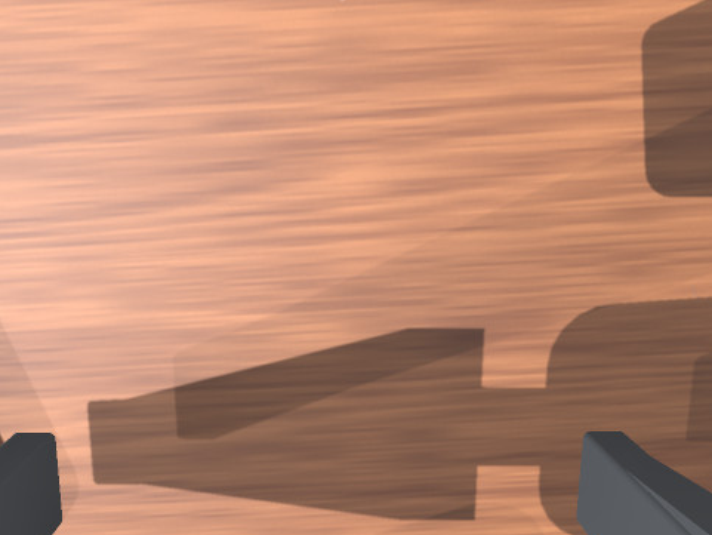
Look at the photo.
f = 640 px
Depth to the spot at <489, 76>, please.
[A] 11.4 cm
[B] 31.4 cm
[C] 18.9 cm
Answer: A
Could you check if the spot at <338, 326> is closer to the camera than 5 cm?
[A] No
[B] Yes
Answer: A
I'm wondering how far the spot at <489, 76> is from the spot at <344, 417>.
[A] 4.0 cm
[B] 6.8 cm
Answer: B
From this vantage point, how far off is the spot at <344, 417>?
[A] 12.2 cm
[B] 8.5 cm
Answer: A
